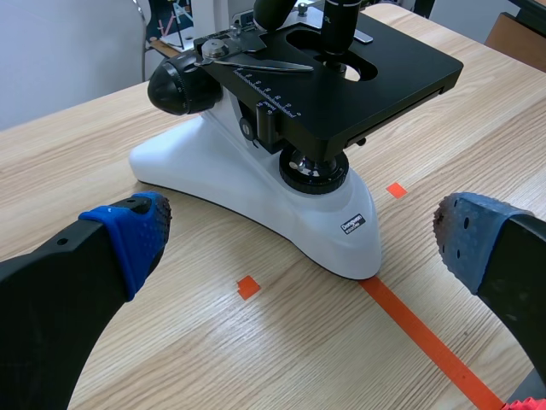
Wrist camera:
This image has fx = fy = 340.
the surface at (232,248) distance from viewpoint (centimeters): 35.1
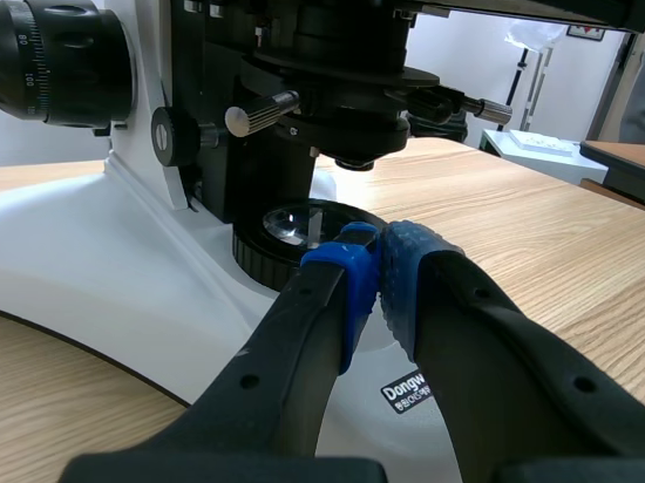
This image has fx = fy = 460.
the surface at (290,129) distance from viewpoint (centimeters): 15.5
